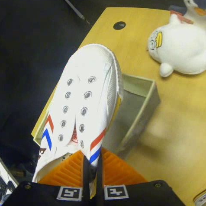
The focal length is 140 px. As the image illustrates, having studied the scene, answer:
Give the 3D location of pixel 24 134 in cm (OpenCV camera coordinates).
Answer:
(-63.7, 31.5, 102.3)

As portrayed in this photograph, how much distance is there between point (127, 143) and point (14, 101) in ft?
2.845

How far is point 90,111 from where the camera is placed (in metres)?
0.129

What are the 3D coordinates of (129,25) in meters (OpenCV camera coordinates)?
(0.120, -0.373, 0.513)

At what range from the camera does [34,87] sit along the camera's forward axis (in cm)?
89.5

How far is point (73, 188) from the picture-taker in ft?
0.228

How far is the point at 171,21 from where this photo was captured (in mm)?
300

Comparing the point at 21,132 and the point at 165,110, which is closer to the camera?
the point at 165,110

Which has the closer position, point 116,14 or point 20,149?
point 116,14

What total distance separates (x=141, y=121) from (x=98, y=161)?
16.8cm

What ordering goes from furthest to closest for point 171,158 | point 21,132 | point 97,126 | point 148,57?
point 21,132
point 148,57
point 171,158
point 97,126

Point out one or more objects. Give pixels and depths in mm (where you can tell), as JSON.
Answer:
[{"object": "wooden table", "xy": [192, 130], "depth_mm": 315}, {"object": "open storage box", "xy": [138, 107]}, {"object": "plush penguin", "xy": [186, 44], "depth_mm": 269}, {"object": "white canvas shoe", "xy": [84, 104], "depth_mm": 135}]

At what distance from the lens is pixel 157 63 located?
413mm

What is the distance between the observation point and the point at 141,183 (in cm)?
7.3

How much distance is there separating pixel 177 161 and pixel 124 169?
30.0 centimetres

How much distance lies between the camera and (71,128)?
138 mm

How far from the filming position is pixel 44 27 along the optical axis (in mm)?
721

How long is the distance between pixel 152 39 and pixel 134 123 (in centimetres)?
29.3
